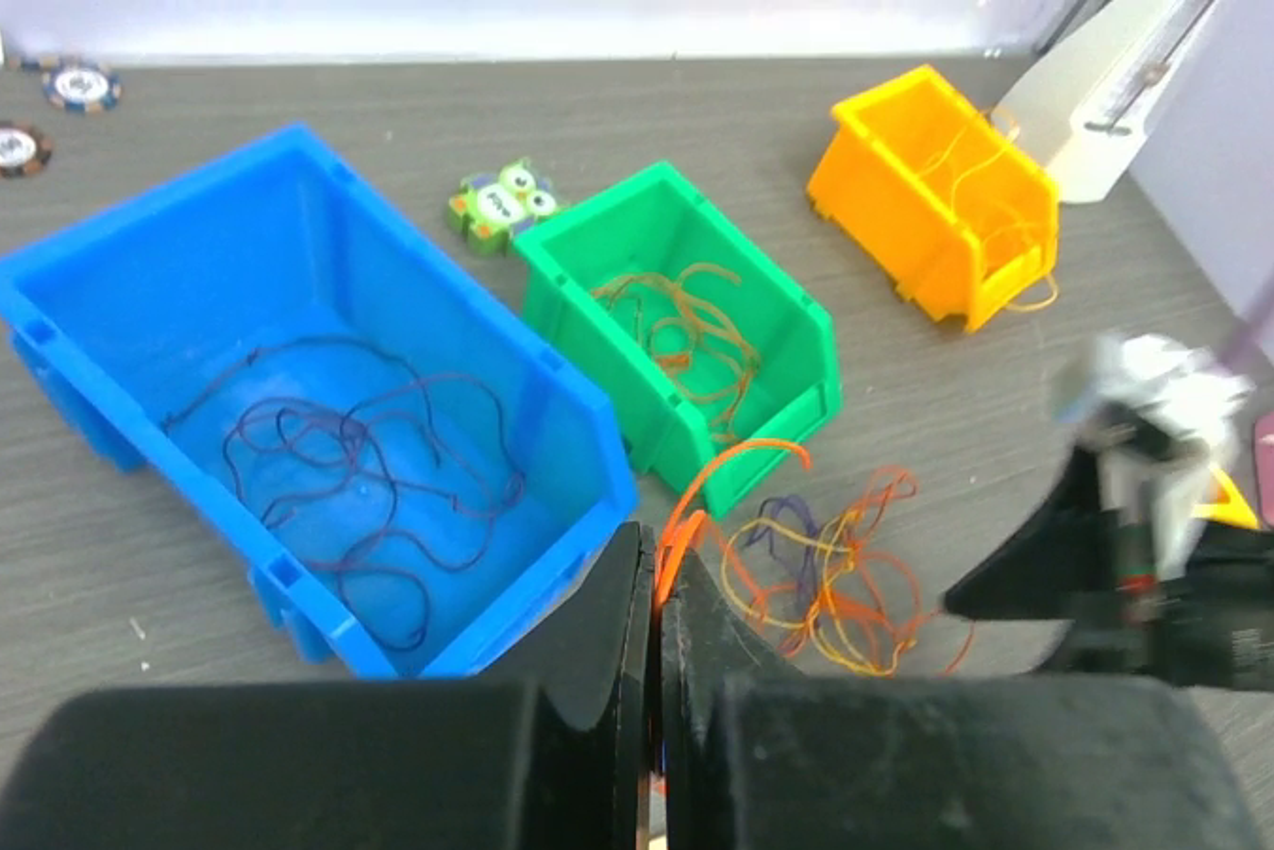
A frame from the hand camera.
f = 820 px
| the orange bin at column 921, row 229 width estimate | 133 mm. |
| measured depth of the blue bin at column 138, row 237 | 341 mm. |
| the orange bin at column 921, row 229 actual length | 192 mm. |
| camera-to-orange bin at column 921, row 229 distance | 565 mm. |
| dist the blue bin at column 138, row 237 to the orange bin at column 921, row 229 | 461 mm. |
